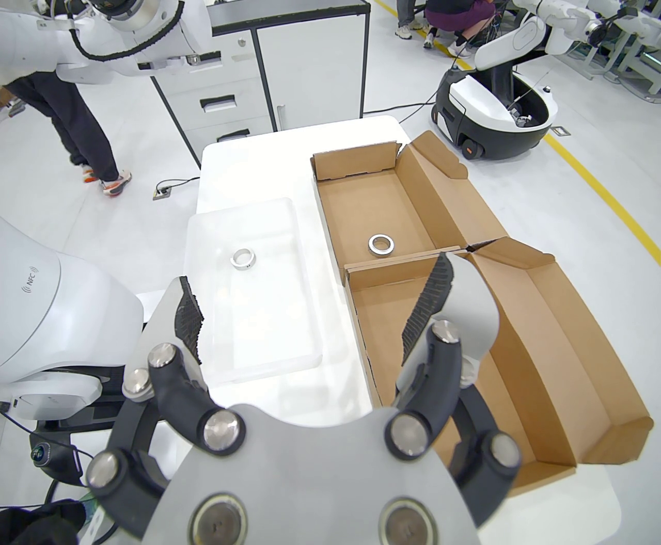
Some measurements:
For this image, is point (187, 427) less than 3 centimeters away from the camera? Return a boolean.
false
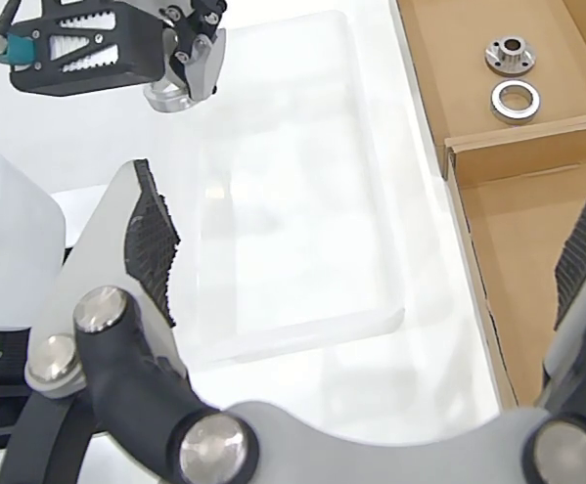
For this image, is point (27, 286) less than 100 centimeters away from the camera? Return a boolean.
true
